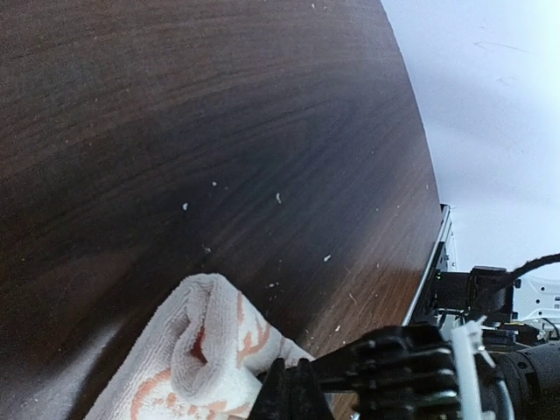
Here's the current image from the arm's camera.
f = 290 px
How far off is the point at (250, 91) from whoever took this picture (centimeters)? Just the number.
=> 17
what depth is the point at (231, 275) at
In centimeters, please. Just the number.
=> 16
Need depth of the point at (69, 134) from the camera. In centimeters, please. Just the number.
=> 10
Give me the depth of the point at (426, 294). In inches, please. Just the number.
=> 16
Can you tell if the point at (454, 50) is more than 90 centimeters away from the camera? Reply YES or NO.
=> NO
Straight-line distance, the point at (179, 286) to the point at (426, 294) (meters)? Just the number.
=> 0.39
